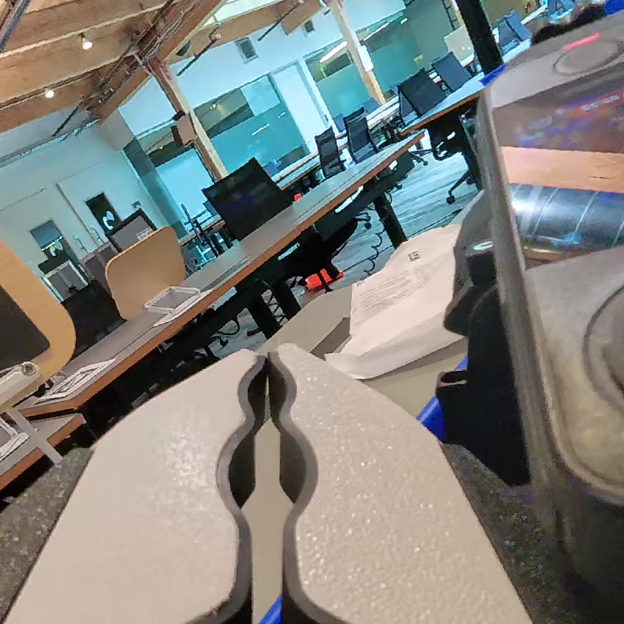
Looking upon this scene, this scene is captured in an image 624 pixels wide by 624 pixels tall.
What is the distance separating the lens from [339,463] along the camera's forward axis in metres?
0.09

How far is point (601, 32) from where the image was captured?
0.429 feet

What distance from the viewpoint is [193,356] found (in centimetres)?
257.9

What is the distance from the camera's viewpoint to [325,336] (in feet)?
2.38

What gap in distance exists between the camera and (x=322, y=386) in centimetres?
11.0
